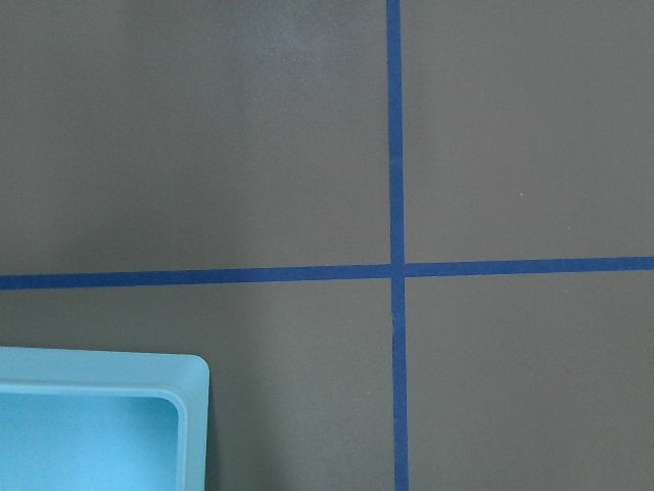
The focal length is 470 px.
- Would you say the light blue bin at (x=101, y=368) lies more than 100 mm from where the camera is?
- Yes
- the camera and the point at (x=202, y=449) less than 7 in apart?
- No
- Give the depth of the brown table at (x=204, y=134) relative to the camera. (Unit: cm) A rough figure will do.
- 34 cm
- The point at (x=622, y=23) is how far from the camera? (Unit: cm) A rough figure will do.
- 35 cm
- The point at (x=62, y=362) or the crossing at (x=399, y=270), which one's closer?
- The point at (x=62, y=362)
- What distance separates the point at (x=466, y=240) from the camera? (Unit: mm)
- 348 mm
